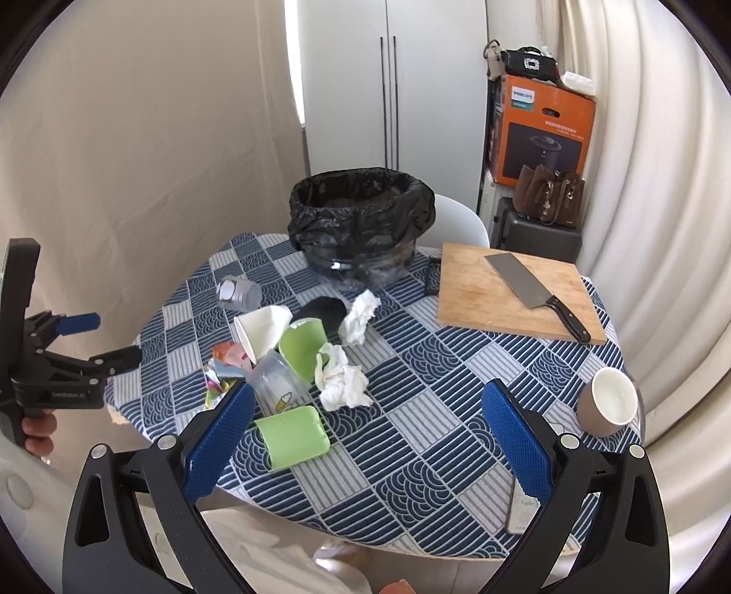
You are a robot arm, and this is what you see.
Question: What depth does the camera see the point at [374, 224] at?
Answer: Maybe 41.6 centimetres.

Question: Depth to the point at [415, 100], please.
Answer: About 113.6 centimetres from the camera.

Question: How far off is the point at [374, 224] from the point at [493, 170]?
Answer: I'd say 107.1 centimetres.

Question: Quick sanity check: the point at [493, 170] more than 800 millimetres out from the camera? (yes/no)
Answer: Yes.

